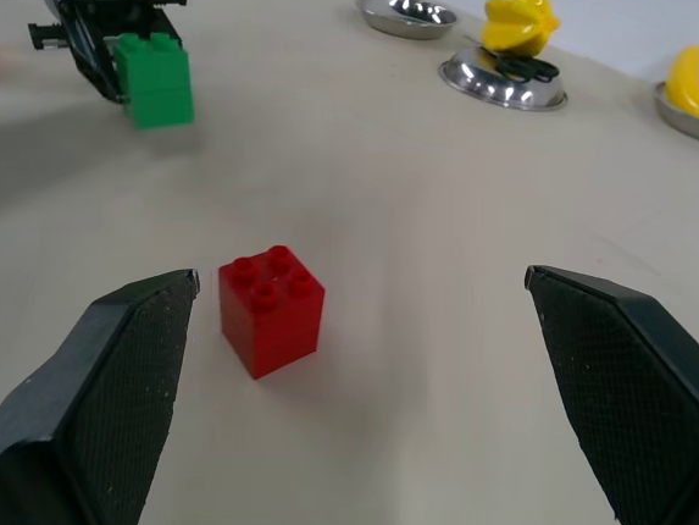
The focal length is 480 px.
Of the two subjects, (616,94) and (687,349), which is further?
(616,94)

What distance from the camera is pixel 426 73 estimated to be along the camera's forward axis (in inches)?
21.13

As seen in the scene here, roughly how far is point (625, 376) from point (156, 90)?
326 mm

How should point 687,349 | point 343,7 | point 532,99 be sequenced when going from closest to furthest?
1. point 687,349
2. point 532,99
3. point 343,7

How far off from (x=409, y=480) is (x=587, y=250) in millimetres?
206

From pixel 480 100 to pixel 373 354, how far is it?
36.7 centimetres

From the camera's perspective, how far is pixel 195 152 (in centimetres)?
32.3

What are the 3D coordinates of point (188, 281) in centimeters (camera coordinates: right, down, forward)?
(-3.3, 0.4, 9.8)

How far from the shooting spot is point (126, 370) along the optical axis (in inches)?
2.70

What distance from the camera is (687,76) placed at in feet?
1.746

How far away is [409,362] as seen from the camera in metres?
0.221

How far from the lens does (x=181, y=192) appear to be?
0.289 metres

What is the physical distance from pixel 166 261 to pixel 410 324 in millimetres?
126

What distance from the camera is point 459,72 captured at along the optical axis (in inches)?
20.47

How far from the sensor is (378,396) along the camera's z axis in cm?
20.5

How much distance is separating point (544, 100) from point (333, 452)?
452 millimetres

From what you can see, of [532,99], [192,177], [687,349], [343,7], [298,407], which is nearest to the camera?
[687,349]

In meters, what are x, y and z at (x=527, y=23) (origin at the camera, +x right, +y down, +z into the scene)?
(0.184, -0.248, 0.500)

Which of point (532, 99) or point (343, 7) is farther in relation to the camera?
point (343, 7)

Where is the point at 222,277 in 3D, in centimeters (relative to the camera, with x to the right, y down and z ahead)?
(-5.2, 0.6, 19.7)

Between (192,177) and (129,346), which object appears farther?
(192,177)

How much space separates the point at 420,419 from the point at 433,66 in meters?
0.469

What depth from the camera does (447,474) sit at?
0.182m
